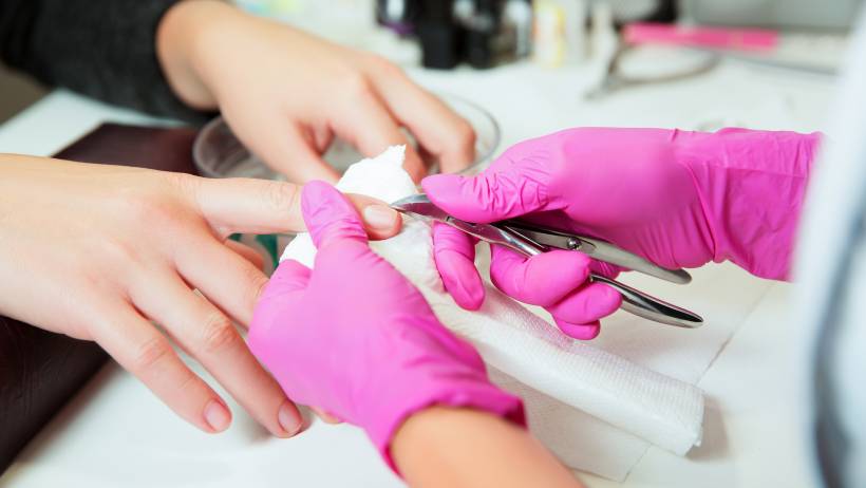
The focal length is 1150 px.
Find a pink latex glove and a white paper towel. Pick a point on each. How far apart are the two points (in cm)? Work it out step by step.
Pink latex glove: pixel (625, 210), depth ≈ 41.7 cm
White paper towel: pixel (530, 340), depth ≈ 39.4 cm
Difference across the image ≈ 5.8 cm
Depth difference = 41.7 − 39.4 = 2.3 cm
Straight-line distance = √(difference across the image² + depth difference²) = √(5.8² + 2.3²) = 6.2 cm
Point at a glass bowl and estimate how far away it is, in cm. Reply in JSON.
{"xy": [340, 153], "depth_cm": 56.4}
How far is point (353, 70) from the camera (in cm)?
51.7
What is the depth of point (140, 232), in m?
0.42
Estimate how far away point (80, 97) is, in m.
0.67
